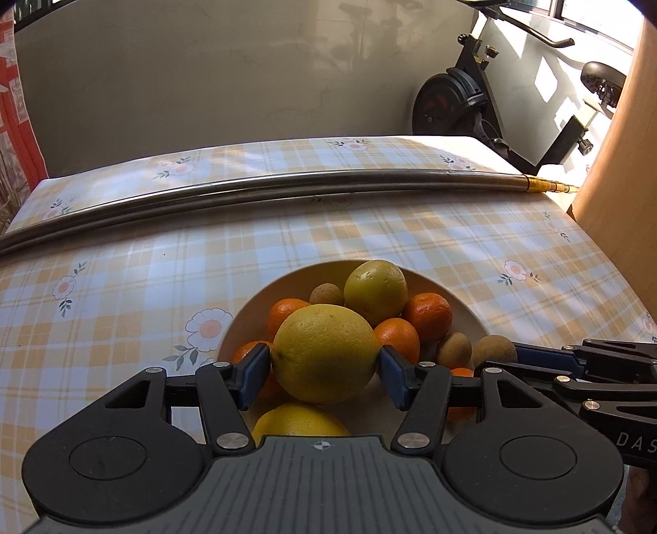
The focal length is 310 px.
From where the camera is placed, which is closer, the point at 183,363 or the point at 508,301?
the point at 183,363

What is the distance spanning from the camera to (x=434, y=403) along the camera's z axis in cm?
7.6

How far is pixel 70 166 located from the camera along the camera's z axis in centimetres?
108.3

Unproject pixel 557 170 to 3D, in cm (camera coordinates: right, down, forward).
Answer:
(56.4, -25.8, 54.9)

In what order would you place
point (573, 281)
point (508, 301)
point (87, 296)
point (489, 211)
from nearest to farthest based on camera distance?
1. point (87, 296)
2. point (508, 301)
3. point (573, 281)
4. point (489, 211)

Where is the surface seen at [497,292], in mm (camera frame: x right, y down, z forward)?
(175, 15, 273)

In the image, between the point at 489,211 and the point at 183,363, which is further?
the point at 489,211

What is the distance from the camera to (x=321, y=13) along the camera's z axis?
3.158 feet

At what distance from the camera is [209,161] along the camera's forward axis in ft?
1.325

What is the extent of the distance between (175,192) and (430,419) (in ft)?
1.058

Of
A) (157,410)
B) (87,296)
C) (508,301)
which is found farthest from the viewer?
(508,301)

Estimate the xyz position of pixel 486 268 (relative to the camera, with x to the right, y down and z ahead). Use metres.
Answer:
(0.173, -0.009, 0.294)

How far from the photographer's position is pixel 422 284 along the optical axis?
23.8 cm

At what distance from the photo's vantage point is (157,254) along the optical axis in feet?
0.893

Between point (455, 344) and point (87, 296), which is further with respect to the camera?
point (87, 296)

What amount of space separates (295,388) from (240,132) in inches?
56.32

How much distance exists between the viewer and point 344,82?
124.4 cm

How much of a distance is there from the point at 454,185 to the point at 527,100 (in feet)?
3.569

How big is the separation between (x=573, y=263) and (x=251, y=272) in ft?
1.339

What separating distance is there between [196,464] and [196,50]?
4.731 feet

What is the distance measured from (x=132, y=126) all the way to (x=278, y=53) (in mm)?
746

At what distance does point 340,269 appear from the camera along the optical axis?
24.1cm

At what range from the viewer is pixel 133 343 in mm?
206
